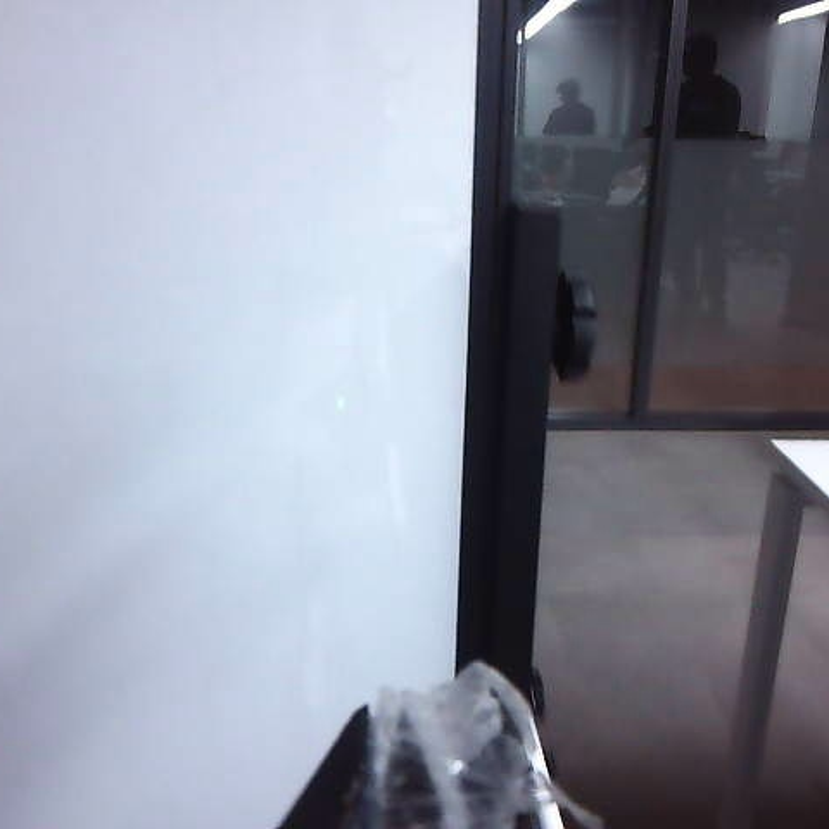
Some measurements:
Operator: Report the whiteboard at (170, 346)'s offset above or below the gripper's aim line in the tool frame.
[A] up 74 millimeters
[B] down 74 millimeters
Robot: [B] down 74 millimeters
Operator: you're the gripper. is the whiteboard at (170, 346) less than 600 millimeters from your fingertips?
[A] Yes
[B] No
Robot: [A] Yes
